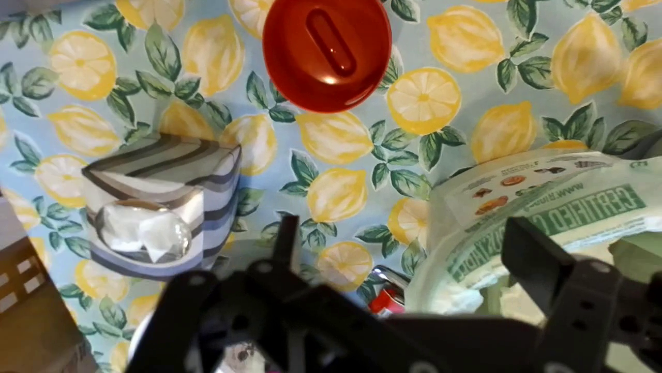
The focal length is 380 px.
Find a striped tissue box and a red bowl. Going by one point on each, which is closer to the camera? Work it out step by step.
Striped tissue box: at (155, 191), depth ≈ 33.4 cm
Red bowl: at (326, 57), depth ≈ 39.8 cm
Comparison: 33.4 < 39.8
Closer to the camera: striped tissue box
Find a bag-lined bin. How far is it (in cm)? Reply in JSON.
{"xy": [475, 191], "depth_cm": 37.3}
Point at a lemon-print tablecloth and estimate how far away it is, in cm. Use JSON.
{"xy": [465, 41], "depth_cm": 39.7}
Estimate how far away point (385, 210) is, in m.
0.478
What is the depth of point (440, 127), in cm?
43.4
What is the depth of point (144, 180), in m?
0.330
